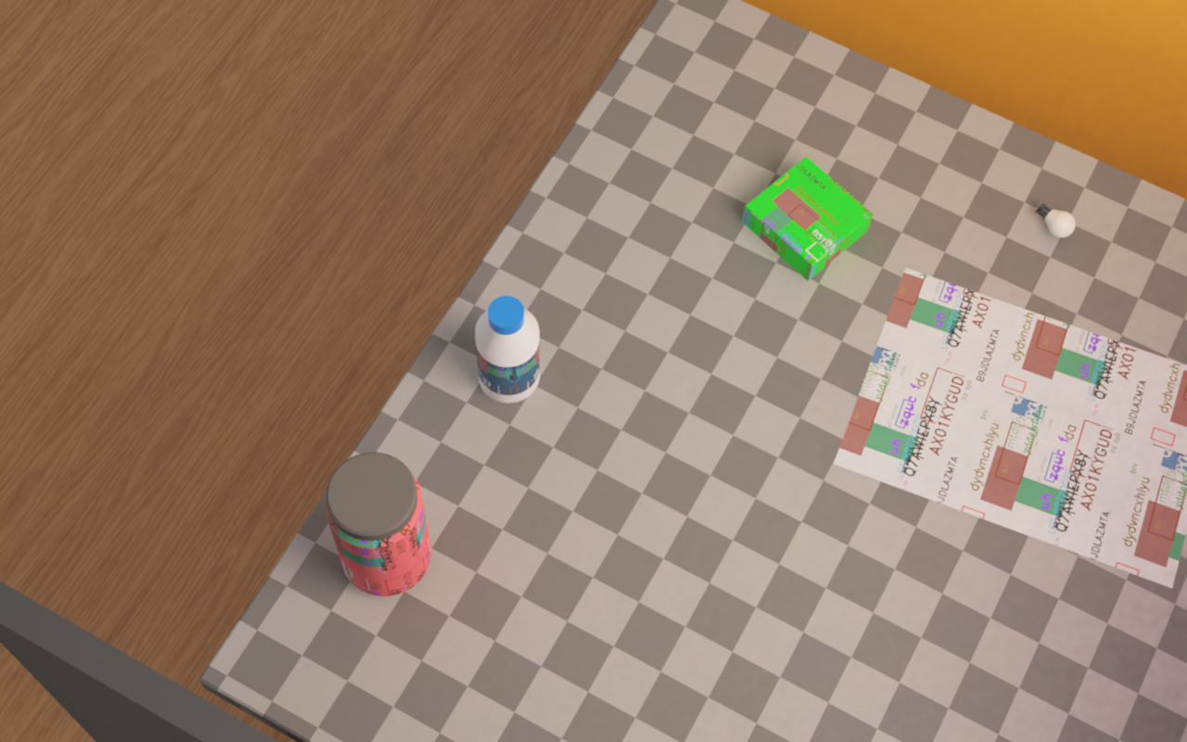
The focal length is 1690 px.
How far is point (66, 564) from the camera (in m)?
2.318
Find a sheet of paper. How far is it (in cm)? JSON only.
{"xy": [1027, 426], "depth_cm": 147.4}
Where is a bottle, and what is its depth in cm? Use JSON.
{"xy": [507, 351], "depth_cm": 139.5}
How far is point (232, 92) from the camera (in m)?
2.672
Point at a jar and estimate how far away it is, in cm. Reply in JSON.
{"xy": [378, 523], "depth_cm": 127.2}
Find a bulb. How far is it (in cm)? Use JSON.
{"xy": [1056, 221], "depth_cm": 154.3}
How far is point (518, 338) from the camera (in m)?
1.391
